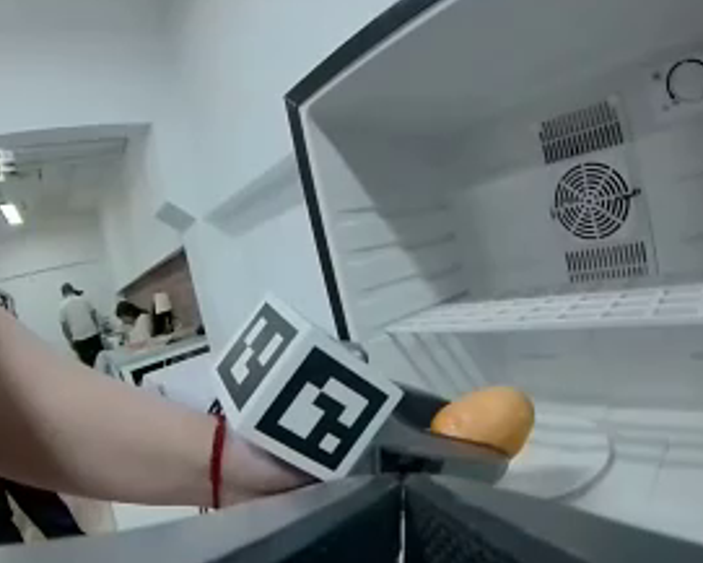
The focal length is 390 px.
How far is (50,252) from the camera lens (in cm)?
418.4

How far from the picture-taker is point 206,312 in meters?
2.504

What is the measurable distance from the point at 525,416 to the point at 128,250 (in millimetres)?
4263

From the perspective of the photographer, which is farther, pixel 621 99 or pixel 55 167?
pixel 55 167

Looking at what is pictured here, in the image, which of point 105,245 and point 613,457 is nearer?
point 613,457

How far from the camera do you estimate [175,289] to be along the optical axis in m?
3.342

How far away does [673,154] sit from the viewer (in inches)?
11.50

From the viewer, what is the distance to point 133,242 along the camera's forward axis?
3.555m

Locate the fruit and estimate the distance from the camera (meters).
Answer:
[483,421], 0.266 meters

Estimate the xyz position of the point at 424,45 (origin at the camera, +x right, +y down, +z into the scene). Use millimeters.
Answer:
(52, -182, 272)

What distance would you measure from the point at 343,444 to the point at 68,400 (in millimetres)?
157

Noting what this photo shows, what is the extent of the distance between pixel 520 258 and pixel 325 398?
344mm

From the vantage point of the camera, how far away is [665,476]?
25.9 centimetres

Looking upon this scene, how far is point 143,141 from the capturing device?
2427 mm

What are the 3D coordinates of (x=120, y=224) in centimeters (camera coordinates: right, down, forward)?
(-242.3, -59.9, 385.5)

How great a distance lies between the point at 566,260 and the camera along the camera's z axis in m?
0.400

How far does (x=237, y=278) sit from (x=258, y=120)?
106.2 cm

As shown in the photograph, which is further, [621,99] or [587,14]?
[621,99]
